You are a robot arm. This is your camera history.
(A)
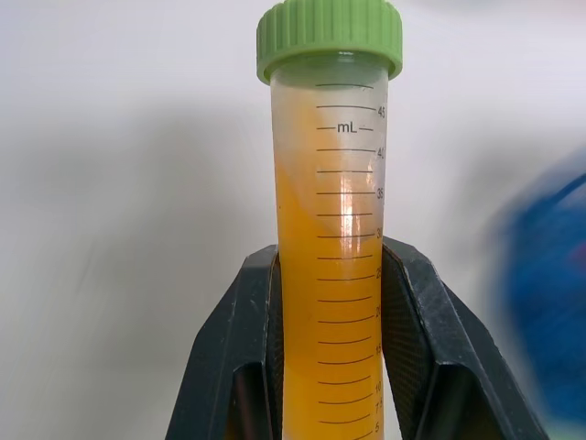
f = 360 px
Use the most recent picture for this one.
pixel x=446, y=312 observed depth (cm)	6
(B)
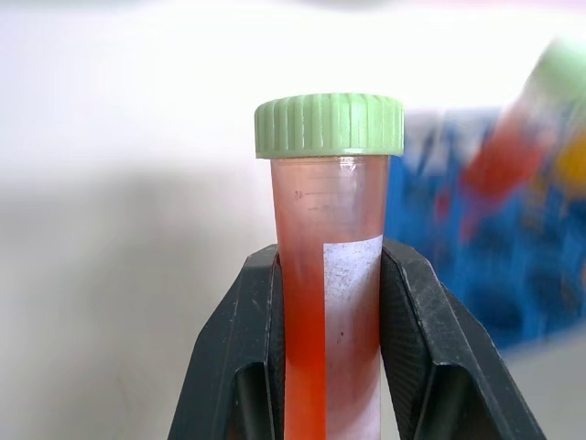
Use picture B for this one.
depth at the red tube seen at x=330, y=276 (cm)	8
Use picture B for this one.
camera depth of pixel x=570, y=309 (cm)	17
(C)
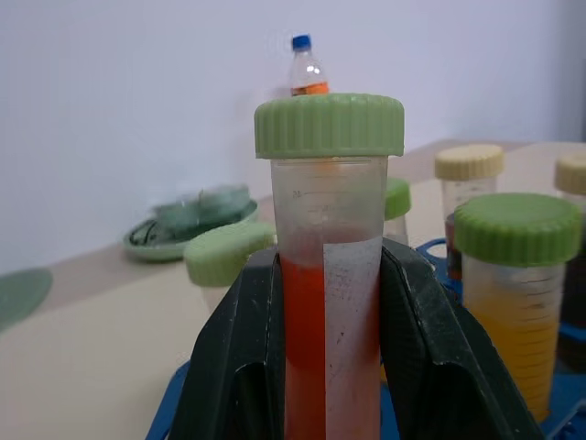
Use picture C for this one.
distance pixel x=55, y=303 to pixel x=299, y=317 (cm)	43
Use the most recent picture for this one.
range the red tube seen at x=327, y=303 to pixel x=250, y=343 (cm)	2
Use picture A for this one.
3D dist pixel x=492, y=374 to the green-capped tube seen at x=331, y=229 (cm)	4
